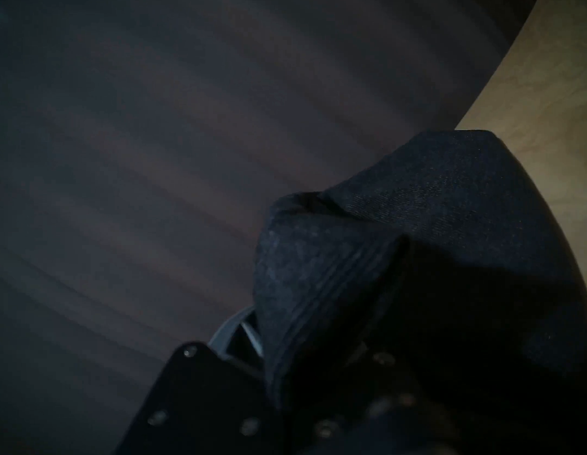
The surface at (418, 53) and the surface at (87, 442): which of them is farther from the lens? surface at (87, 442)
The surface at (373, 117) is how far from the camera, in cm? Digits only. 71.4
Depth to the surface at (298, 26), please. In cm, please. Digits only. 59.9
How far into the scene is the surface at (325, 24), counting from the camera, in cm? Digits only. 60.5
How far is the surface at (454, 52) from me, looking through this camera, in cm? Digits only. 66.9
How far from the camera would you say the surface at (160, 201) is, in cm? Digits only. 72.9
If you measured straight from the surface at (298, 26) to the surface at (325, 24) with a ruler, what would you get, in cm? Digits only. 6.8
